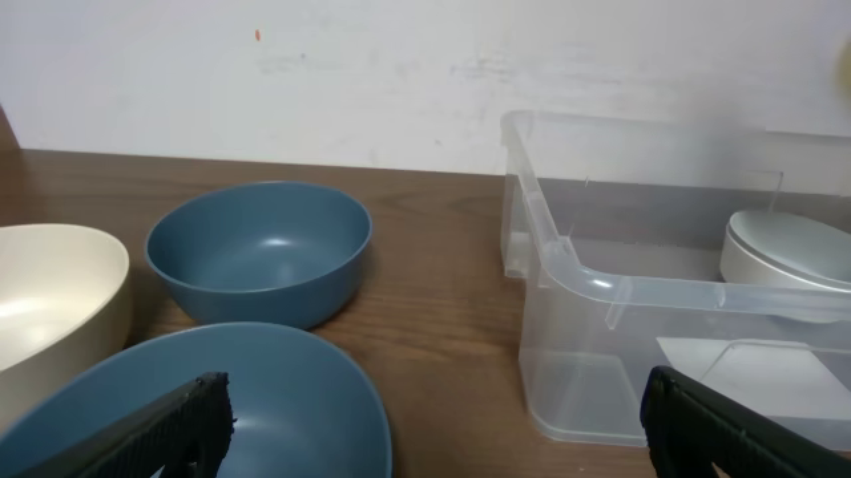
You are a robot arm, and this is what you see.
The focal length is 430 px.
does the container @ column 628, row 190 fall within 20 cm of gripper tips No.
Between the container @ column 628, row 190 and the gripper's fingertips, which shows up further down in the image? In the image, the gripper's fingertips appear further down.
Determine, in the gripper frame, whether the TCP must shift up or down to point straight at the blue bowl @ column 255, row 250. It's down in the gripper's frame.
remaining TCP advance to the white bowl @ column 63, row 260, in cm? Roughly 22.0 cm.
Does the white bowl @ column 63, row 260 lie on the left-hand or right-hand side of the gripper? Left for the white bowl @ column 63, row 260.
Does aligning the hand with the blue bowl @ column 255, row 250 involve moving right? No.
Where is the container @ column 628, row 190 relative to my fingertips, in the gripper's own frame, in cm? Go 20.4 cm right, 7.6 cm down and 34.8 cm forward.
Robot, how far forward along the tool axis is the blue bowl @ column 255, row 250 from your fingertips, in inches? 11.2 in forward.
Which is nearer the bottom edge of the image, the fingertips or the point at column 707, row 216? The fingertips are nearer the bottom of the image than the point at column 707, row 216.
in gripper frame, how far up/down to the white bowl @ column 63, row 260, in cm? It's 8.9 cm down.
